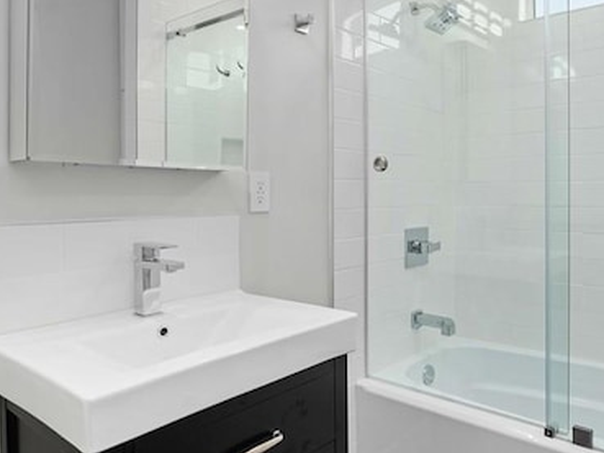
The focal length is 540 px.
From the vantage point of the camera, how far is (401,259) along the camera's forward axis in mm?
2186

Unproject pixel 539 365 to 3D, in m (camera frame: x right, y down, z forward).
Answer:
(0.90, 0.53, 1.96)

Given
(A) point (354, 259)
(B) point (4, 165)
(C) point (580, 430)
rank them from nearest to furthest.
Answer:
(B) point (4, 165) → (C) point (580, 430) → (A) point (354, 259)

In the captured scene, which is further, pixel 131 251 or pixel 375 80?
pixel 375 80

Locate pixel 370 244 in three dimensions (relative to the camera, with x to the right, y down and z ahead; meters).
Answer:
(0.27, 0.07, 2.07)

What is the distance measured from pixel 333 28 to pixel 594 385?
1.66 meters

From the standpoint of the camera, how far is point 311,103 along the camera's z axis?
185cm

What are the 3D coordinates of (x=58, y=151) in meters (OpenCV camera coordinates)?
(-0.51, -0.16, 1.22)

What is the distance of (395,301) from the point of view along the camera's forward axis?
216 centimetres

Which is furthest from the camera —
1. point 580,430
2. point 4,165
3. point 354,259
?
point 354,259

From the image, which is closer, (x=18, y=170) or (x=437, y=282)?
(x=18, y=170)

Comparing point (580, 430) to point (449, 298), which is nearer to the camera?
point (580, 430)

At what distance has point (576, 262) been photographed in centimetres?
213

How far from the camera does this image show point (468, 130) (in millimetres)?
2225

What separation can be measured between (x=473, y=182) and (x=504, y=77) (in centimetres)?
47

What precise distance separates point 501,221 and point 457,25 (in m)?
0.86

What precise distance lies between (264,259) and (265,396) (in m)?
0.65

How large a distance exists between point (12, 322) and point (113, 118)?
0.49 m

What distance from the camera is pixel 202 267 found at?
1551 mm

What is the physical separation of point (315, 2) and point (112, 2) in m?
0.78

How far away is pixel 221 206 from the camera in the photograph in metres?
1.60

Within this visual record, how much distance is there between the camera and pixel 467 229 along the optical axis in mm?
2259

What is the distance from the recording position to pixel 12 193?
1219 millimetres
